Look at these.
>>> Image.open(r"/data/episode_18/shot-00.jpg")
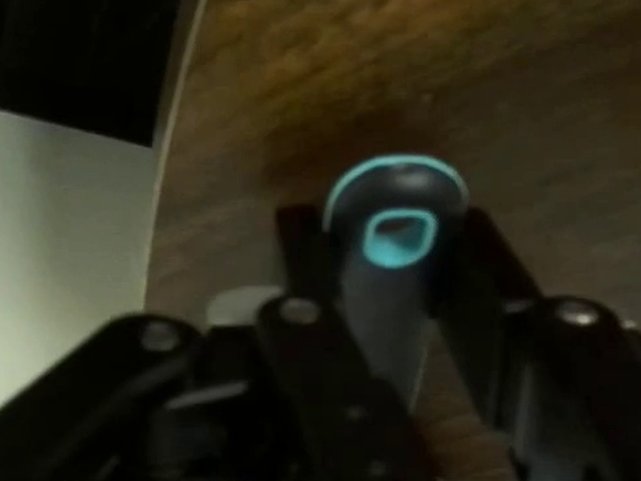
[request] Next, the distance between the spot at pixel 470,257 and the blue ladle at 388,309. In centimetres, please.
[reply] 2.5cm
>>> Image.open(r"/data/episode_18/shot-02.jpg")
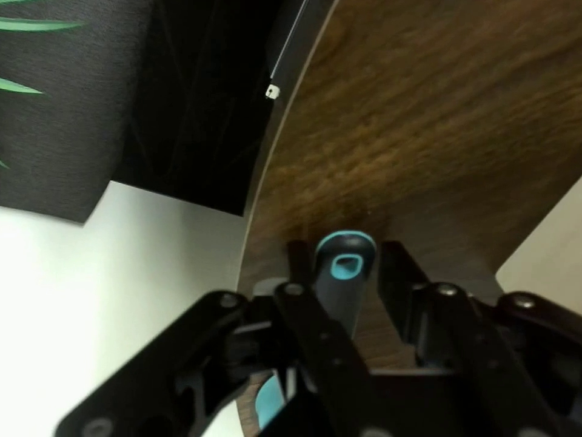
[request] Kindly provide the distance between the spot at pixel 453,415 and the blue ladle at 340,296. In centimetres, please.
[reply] 9.0cm
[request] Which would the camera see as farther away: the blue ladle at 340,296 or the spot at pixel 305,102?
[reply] The blue ladle at 340,296
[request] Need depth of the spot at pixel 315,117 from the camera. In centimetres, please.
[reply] 14.5cm
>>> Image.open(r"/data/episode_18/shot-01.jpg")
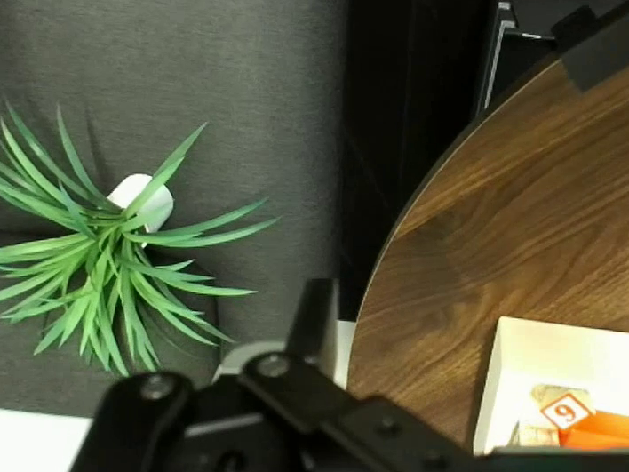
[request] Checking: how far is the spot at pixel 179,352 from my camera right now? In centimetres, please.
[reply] 122.6cm
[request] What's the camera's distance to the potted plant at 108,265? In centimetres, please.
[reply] 108.8cm
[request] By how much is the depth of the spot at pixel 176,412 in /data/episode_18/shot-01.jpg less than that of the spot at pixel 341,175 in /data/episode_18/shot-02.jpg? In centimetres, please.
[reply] 5.3cm
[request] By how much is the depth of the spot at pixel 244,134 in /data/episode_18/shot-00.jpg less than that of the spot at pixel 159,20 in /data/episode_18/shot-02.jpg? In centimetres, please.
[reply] 87.2cm
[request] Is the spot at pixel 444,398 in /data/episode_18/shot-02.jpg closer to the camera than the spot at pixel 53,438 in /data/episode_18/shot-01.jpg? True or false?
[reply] True
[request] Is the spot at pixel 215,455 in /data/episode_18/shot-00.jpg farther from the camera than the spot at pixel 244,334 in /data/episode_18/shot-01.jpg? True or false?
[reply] False
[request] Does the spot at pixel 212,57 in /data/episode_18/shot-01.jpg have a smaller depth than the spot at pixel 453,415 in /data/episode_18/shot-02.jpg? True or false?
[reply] False
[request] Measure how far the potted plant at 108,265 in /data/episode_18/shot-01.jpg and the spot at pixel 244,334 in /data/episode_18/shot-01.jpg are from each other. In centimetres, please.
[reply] 36.2cm
